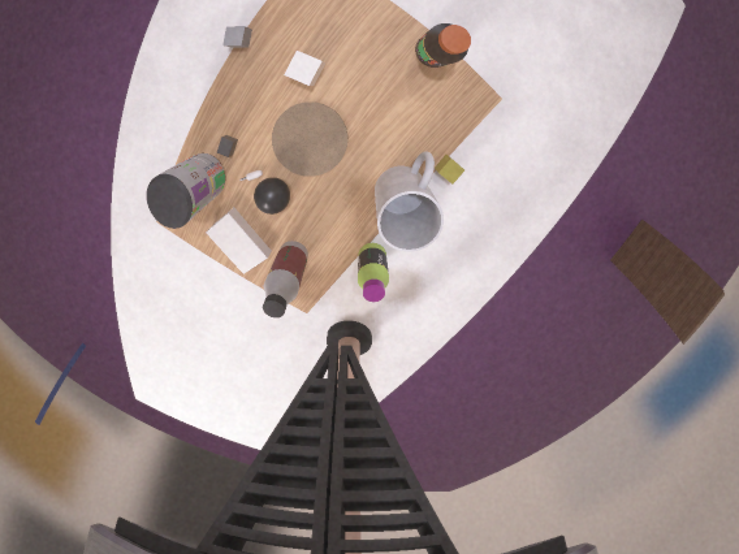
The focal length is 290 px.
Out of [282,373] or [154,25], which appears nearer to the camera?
[154,25]

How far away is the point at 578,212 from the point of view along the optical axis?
1260 millimetres

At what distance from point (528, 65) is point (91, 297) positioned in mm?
2773

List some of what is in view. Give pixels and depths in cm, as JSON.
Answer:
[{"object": "block", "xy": [305, 68], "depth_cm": 27.6}, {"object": "bottle", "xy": [372, 271], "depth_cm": 40.0}, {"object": "ball", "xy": [272, 195], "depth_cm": 35.7}, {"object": "cube", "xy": [449, 169], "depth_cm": 36.2}, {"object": "mug", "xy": [409, 211], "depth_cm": 42.2}, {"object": "coaster", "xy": [310, 138], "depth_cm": 35.6}]

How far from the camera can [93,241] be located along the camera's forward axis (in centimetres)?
130.0

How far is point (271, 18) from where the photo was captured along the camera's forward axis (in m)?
0.256

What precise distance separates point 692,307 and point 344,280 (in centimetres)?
170.7

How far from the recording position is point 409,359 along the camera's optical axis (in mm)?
632

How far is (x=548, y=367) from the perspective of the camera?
206.7cm

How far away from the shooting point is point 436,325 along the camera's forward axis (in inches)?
22.44

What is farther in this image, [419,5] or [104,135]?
[104,135]

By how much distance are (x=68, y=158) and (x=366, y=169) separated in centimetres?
192.9

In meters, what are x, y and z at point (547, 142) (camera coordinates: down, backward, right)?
(-0.200, -0.355, 0.269)

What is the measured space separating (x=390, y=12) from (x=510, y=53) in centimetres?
16.9

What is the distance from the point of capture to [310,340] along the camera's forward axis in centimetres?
59.0

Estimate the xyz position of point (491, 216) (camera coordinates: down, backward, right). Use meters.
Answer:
(-0.094, -0.431, 0.192)

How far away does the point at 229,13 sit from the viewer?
24.3cm

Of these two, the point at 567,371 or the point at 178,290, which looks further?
the point at 567,371
